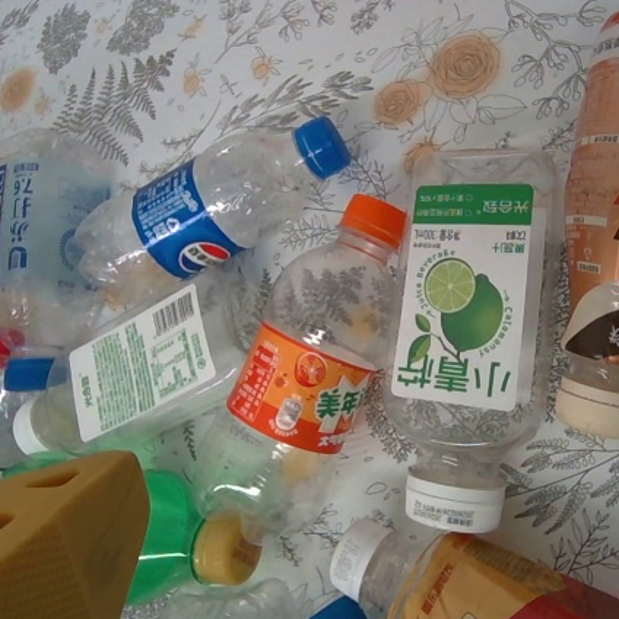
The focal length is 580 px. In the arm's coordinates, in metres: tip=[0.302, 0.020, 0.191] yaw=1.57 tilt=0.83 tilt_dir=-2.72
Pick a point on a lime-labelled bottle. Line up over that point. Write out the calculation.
Lime-labelled bottle: at (466, 387)
Spot straight below the gripper: (560, 449)
Error right in the picture ~ -0.028 m
Error up in the picture ~ 0.025 m
Picture right, in the arm's axes = (cos(yaw), sin(yaw)) = (cos(1.57), sin(1.57)) = (0.001, 1.000)
Picture up, in the arm's axes = (-sin(yaw), cos(yaw)) = (-1.000, 0.001)
Move = error right * picture right + error up * picture up = -0.028 * (0.001, 1.000) + 0.025 * (-1.000, 0.001) = (-0.025, -0.028) m
Goal = tip + move = (0.302, 0.020) + (-0.025, -0.028) = (0.277, -0.008) m
Distance to move = sqrt((-0.025)**2 + (-0.028)**2) = 0.038 m
Lined up before moving (within 0.02 m)? 0.038 >= 0.02, so no
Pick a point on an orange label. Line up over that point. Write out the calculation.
Orange label: at (297, 394)
Spot straight below the gripper: (560, 449)
Error right in the picture ~ -0.097 m
Error up in the picture ~ 0.023 m
Picture right, in the arm's axes = (cos(yaw), sin(yaw)) = (cos(1.57), sin(1.57)) = (0.001, 1.000)
Picture up, in the arm's axes = (-sin(yaw), cos(yaw)) = (-1.000, 0.001)
Move = error right * picture right + error up * picture up = -0.097 * (0.001, 1.000) + 0.023 * (-1.000, 0.001) = (-0.023, -0.097) m
Goal = tip + move = (0.302, 0.020) + (-0.023, -0.097) = (0.279, -0.077) m
Distance to move = sqrt((-0.023)**2 + (-0.097)**2) = 0.100 m
Lined up before moving (within 0.02 m)? 0.100 >= 0.02, so no
